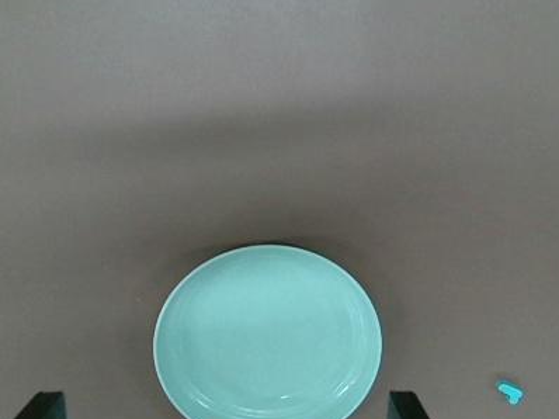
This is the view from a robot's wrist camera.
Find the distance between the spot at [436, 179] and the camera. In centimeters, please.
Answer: 46.1 centimeters
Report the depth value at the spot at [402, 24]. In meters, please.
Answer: 0.423 meters
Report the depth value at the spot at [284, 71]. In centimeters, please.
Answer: 42.9 centimeters
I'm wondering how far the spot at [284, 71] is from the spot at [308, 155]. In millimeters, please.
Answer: 71 millimeters
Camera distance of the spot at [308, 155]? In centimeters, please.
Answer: 45.0 centimeters
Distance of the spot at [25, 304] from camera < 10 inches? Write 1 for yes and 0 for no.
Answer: 0
